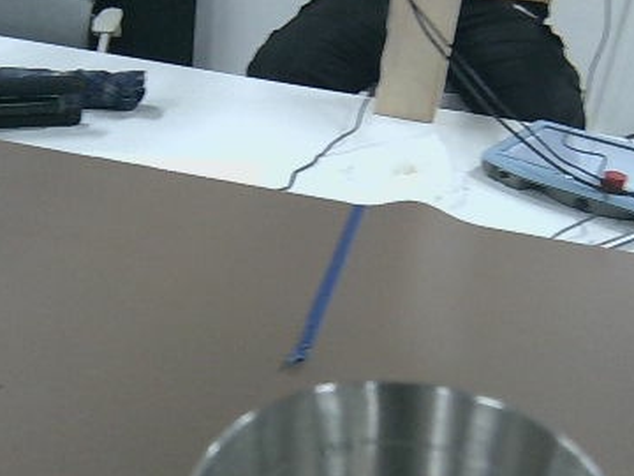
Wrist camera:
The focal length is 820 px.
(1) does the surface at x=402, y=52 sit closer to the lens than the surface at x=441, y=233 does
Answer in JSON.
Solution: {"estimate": false}
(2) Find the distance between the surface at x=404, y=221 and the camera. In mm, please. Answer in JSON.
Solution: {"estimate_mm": 669}
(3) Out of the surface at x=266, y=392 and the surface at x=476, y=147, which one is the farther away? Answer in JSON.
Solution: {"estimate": "surface at x=476, y=147"}
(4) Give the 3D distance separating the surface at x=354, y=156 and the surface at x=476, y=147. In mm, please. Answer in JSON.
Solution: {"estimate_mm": 209}
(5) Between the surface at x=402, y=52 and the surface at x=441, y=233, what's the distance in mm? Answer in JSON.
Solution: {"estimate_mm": 626}
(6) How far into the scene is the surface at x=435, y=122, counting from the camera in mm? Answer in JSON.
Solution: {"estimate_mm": 1261}
